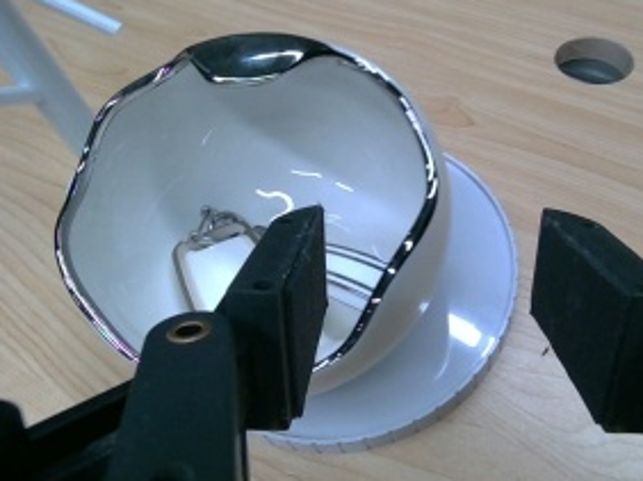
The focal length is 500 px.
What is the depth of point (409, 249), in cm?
14.6
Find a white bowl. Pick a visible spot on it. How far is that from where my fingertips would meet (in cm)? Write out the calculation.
Where the fingertips would meet: pixel (430, 258), depth ≈ 11.2 cm
White bowl: pixel (270, 126), depth ≈ 21.5 cm
Forward = object depth − fingertip depth = 21.5 − 11.2 = 10.3 cm
Right of the fingertips ≈ -6.1 cm
Down from the fingertips ≈ -5.1 cm
Distance = √(forward² + right² + down²) = √(10.3² + (-6.1)² + (-5.1)²) = 13.0 cm
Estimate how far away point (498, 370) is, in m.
0.215
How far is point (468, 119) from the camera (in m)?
0.302
